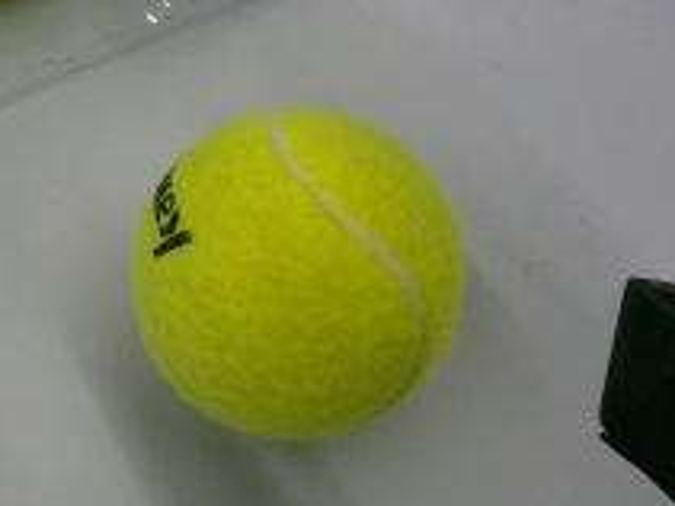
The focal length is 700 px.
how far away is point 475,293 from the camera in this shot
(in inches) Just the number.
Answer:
7.2
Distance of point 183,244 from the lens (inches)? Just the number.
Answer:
4.6
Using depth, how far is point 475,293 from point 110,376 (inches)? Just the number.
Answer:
3.6
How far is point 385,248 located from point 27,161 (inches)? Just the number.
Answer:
4.5
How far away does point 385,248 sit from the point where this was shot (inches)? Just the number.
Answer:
4.6
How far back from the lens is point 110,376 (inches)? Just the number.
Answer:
6.3
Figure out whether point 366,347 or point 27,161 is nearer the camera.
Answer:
point 366,347
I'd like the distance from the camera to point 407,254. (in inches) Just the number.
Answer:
4.7
